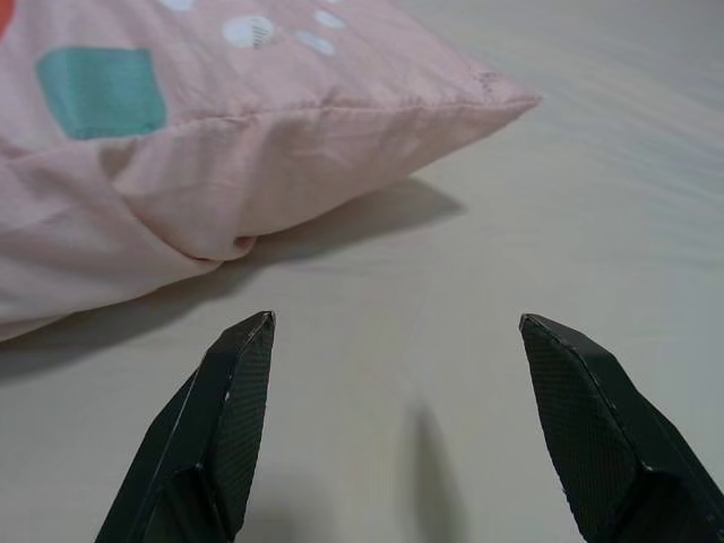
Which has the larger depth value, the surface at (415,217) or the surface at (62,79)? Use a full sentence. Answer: Given the surface at (415,217) and the surface at (62,79), the farther one from the lens is the surface at (415,217).
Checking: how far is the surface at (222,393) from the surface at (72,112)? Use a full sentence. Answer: The segment joining the surface at (222,393) and the surface at (72,112) has a length of 10.1cm.
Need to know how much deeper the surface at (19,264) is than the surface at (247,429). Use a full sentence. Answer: The extra depth of the surface at (19,264) over the surface at (247,429) is 4.6cm.
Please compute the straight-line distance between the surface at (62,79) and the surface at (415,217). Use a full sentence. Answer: The real-world distance between the surface at (62,79) and the surface at (415,217) is approximately 18.9cm.
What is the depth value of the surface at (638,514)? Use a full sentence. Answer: Relative to the camera, the surface at (638,514) sits at a depth of 6.9cm.
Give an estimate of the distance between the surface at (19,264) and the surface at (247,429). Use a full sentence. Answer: The actual distance between the surface at (19,264) and the surface at (247,429) is close to 9.4cm.
